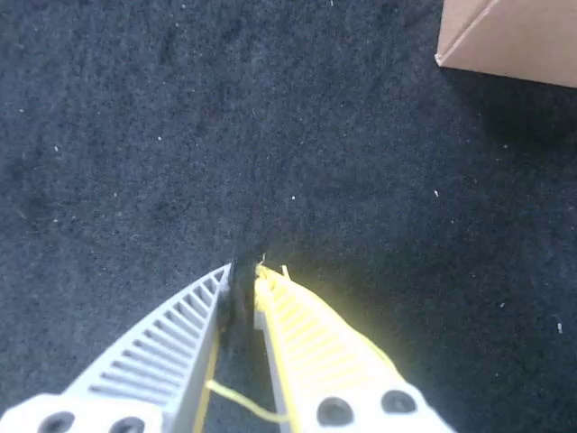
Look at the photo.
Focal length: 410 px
Input: What distance is the point at column 251, row 173 from the camera at?
A. 8.1 cm B. 14.6 cm
Output: B
Input: Camera distance of the point at column 410, row 94?
A. 14.8 cm B. 7.7 cm
Output: A
Input: Is the separation between the point at column 317, row 32 and the camera under 30 cm?
A. Yes B. No
Output: A
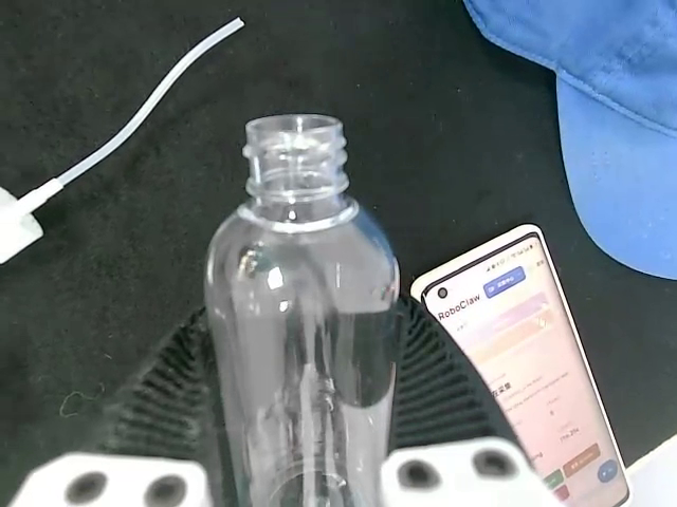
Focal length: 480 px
Input: What distance is the point at column 257, row 68 from the camera at?
A. 20.1 cm B. 41.1 cm
Output: A
Input: Camera distance of the point at column 459, row 324?
A. 14.4 cm B. 35.2 cm C. 9.2 cm D. 22.5 cm
Output: D
Input: Is the separation between the point at column 294, row 108 and the camera under 50 cm?
A. No B. Yes
Output: B
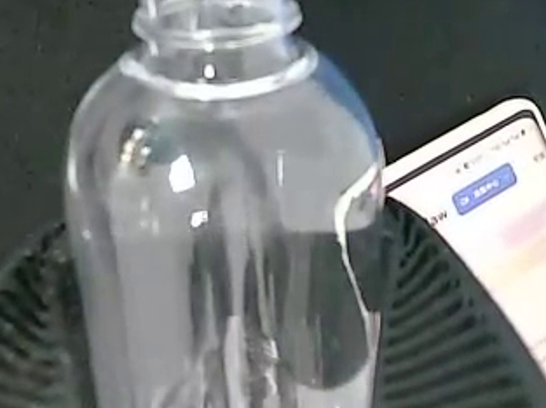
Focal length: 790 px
Input: What distance is the point at column 185, row 183 from the camera at?
A. 11.0 cm B. 20.8 cm
Output: A
Input: Camera distance of the point at column 416, row 18?
A. 24.1 cm B. 14.6 cm
Output: A
Input: Is the separation between the point at column 339, row 250 and the camera under 22 cm?
A. No B. Yes
Output: B
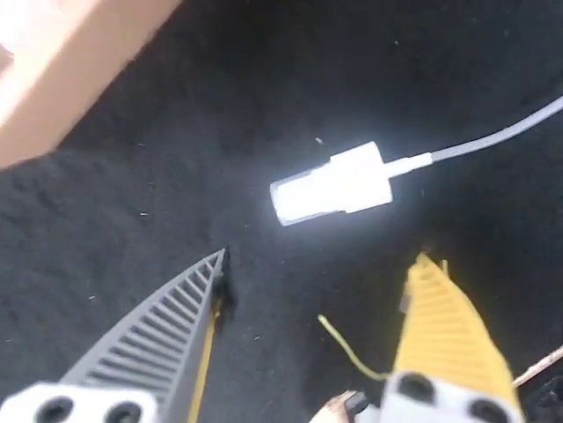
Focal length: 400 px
Input: What distance is the point at column 100, row 216 from the camera at?
A. 34.5 cm B. 17.7 cm
Output: B
Input: Camera distance of the point at column 130, row 256?
A. 12.2 cm B. 8.2 cm C. 17.9 cm D. 26.4 cm
Output: C
Input: Is the separation between the point at column 120, row 161 and the camera under 10 cm?
A. Yes B. No
Output: B
